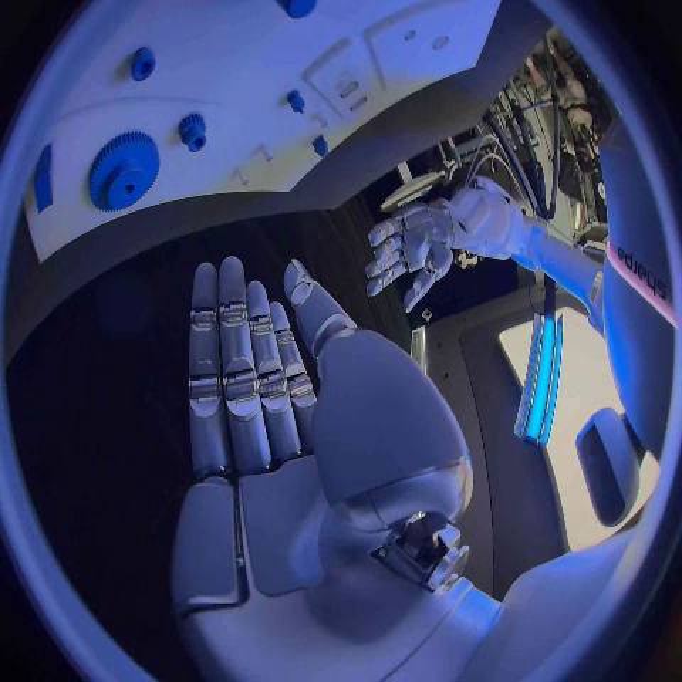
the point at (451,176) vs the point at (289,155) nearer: The point at (289,155)
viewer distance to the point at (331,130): 8.7 inches
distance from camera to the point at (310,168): 12.0 inches
